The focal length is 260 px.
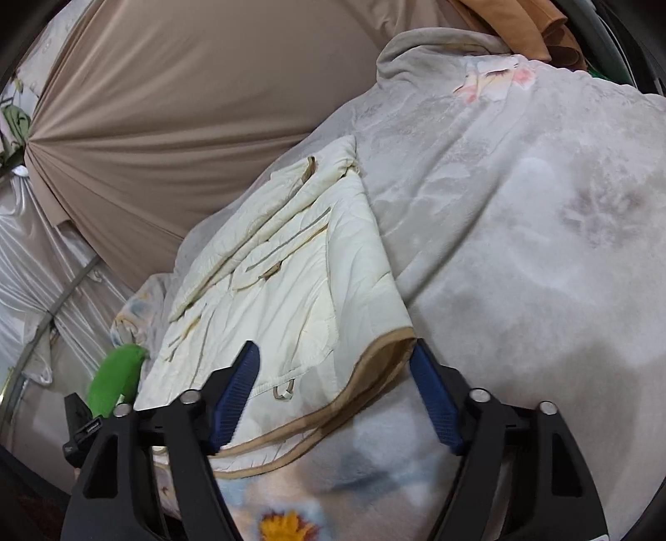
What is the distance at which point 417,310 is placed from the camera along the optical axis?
0.155m

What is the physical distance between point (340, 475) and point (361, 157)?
429 millimetres

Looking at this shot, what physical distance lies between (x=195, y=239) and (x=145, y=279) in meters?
0.386

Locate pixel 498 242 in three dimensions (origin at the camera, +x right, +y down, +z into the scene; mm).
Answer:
(106, -23, 140)

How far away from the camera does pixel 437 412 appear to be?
7.9 centimetres

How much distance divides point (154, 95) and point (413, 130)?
72.8 centimetres

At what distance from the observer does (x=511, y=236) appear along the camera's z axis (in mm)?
136

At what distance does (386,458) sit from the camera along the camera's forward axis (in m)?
0.109

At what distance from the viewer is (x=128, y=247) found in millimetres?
806

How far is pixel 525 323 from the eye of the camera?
4.03 inches

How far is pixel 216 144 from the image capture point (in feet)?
2.131

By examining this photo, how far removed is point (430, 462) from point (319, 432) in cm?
7.2

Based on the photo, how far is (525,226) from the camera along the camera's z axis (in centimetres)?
13.2

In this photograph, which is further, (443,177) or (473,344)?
(443,177)

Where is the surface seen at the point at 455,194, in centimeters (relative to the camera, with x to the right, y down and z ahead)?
(10.6, -7.2, 19.9)

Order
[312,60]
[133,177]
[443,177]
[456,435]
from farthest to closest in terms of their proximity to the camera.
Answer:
[133,177], [312,60], [443,177], [456,435]

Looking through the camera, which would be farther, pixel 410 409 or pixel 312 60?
pixel 312 60

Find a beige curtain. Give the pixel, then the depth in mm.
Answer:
(187, 96), 513 mm
